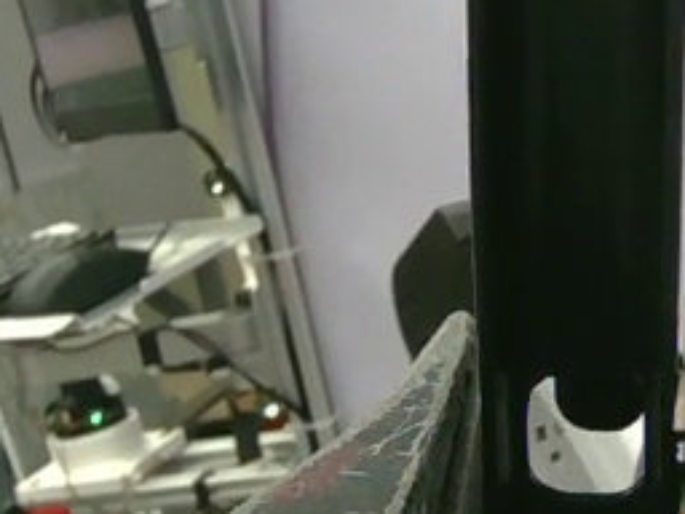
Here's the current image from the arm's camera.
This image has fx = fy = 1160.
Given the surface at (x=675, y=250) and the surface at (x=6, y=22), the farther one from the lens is the surface at (x=6, y=22).
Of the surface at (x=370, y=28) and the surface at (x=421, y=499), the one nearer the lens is the surface at (x=421, y=499).
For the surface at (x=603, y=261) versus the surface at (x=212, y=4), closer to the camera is the surface at (x=603, y=261).
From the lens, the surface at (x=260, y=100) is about 93.0 centimeters away.
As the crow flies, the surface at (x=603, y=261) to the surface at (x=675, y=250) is 0.8 centimeters.
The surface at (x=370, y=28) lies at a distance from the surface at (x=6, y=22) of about 251.9 centimeters.
